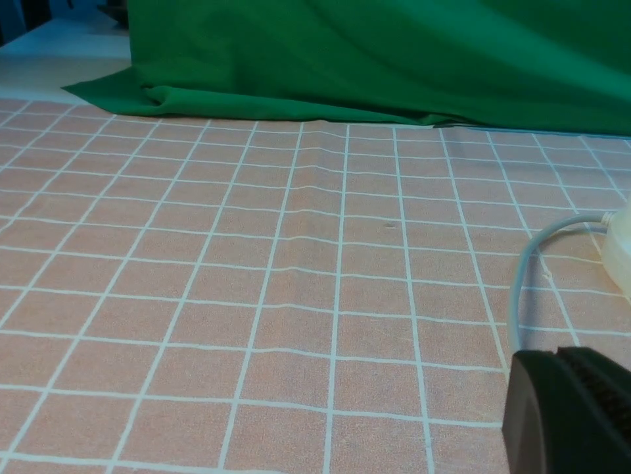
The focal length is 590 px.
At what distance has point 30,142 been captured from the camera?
556 mm

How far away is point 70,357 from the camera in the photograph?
0.325 metres

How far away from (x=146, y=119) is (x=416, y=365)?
41.3cm

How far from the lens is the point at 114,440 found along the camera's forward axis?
0.279m

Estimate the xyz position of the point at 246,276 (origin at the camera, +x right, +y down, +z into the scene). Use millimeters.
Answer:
(-46, 26, 392)

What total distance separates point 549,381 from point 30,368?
11.45 inches

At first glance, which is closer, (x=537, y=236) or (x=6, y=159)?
(x=537, y=236)

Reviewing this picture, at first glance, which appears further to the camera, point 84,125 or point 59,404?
point 84,125

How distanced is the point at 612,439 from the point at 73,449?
25.1 centimetres

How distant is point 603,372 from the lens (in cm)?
10.4

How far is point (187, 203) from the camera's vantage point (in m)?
0.470

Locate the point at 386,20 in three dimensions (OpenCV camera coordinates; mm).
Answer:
(71, -216, 597)

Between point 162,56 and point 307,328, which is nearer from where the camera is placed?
point 307,328

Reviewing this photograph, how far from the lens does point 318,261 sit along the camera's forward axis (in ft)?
1.342

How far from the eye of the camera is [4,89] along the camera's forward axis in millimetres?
666

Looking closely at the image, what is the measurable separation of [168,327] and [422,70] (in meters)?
0.403

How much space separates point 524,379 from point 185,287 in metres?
0.299

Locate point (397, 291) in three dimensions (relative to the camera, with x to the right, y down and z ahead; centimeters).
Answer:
(5.3, 3.5, 38.3)

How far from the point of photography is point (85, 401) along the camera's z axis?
0.299 m

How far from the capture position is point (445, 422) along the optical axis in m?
0.293

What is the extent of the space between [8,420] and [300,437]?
0.139m

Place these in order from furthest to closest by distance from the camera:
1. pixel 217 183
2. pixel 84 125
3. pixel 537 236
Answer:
pixel 84 125
pixel 217 183
pixel 537 236

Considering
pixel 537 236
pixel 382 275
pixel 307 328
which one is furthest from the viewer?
pixel 537 236
